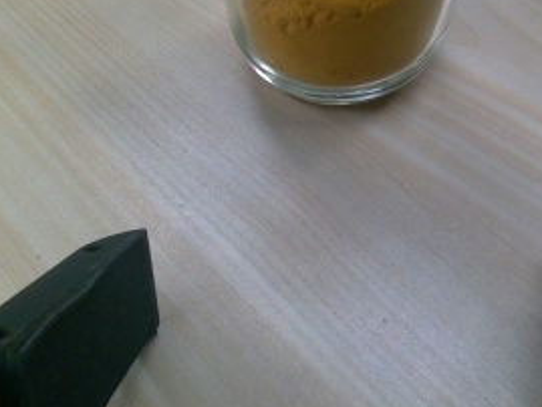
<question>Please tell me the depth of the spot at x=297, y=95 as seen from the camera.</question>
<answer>It's 3.6 in away.</answer>
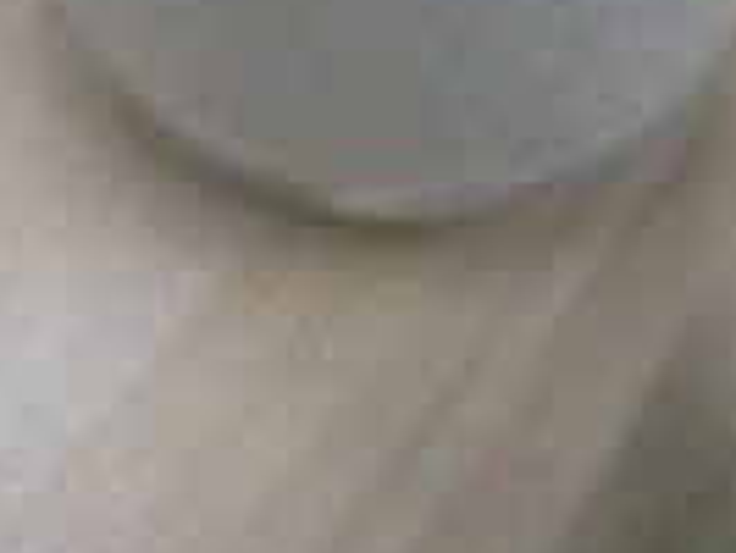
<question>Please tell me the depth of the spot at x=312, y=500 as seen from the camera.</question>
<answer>It's 4.4 in away.</answer>
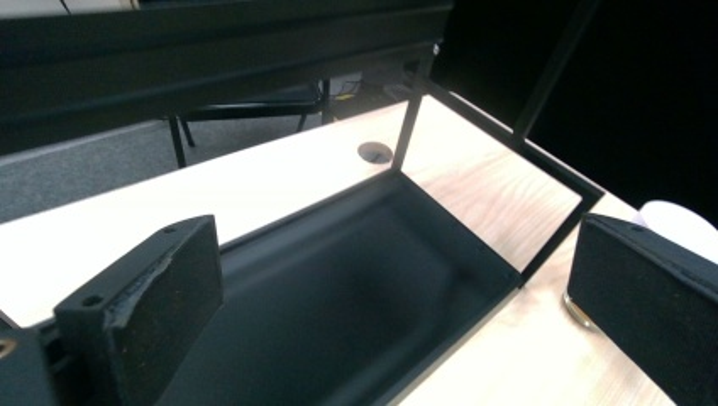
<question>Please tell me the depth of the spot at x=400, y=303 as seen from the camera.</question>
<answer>It's 11.6 in away.</answer>
